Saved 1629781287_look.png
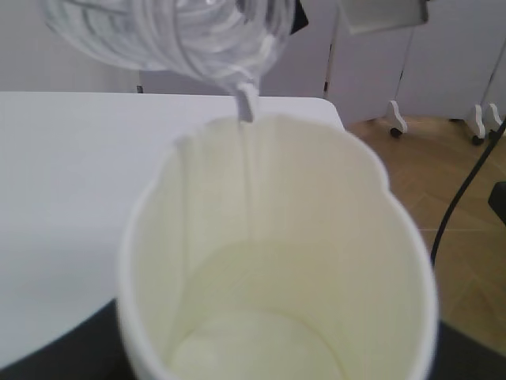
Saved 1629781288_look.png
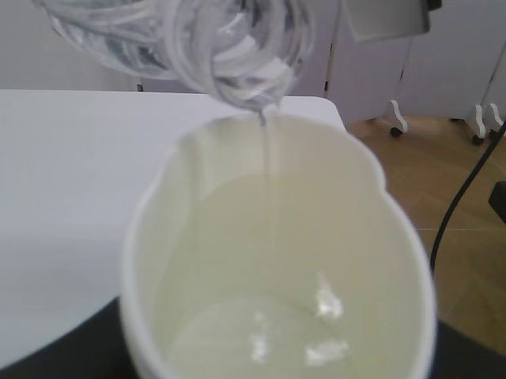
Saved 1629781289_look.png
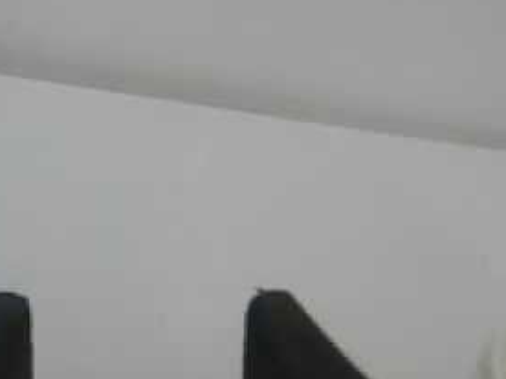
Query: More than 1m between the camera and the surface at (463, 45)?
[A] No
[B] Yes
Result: [A]
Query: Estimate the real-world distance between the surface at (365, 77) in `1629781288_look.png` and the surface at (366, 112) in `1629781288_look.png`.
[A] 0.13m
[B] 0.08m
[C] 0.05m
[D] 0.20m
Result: [D]
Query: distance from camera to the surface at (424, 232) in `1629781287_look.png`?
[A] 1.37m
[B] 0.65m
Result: [A]
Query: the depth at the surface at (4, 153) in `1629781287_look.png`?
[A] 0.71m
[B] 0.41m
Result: [B]
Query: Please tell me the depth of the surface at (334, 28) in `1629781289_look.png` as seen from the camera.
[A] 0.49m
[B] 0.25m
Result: [A]
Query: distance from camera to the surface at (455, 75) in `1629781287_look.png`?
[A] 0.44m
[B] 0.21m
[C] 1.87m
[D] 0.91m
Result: [C]
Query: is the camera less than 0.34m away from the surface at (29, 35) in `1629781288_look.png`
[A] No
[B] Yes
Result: [A]
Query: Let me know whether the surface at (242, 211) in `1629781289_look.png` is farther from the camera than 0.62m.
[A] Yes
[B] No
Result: [B]
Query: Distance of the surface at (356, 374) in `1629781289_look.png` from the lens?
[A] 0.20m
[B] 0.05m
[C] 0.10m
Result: [C]
